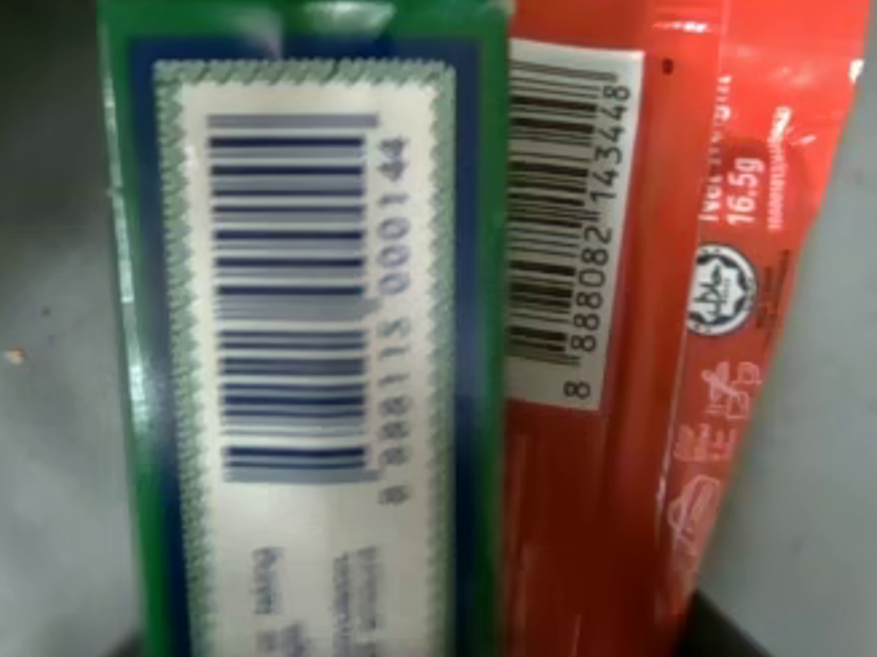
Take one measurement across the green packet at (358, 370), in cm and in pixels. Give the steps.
True size ≈ 2.6 cm
Opposite edges: (127, 370), (500, 370)
Apparent size = 500 - 127 = 373 px
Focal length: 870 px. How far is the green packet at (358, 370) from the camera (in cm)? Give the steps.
Depth = focal length · true size / apparent size = 870 · 2.6 / 373 = 6.1 cm
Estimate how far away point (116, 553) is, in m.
0.10
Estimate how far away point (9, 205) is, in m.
0.09
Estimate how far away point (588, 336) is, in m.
0.08
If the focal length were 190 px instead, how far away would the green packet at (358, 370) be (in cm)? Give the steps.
Depth = focal length · true size / apparent size = 190 · 2.6 / 373 = 1.3 cm
